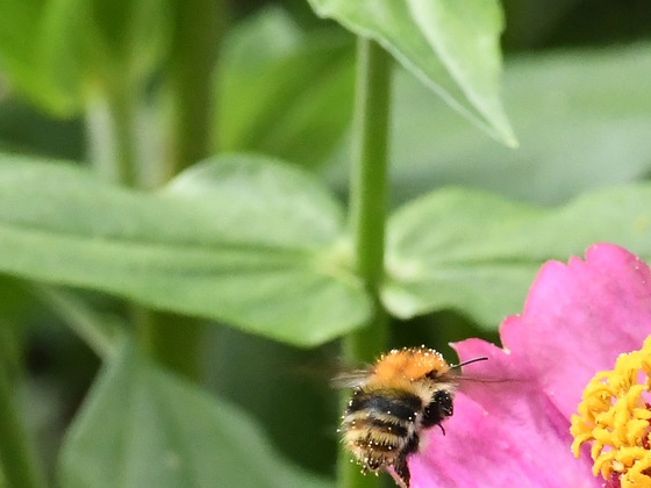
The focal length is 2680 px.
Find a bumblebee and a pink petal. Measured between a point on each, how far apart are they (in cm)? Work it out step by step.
Bumblebee: pixel (398, 409), depth ≈ 21.6 cm
Pink petal: pixel (531, 423), depth ≈ 21.6 cm
Offset across the image ≈ 1.1 cm
Depth offset = 21.6 - 21.6 = 0.0 cm
Distance = √(offset across the image² + depth offset²) = √(1.1² + 0.0²) = 1.1 cm
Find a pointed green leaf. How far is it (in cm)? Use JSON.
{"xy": [86, 227], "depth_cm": 23.0}
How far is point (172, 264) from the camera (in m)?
0.232
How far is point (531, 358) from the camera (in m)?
0.214
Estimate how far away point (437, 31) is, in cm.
21.1
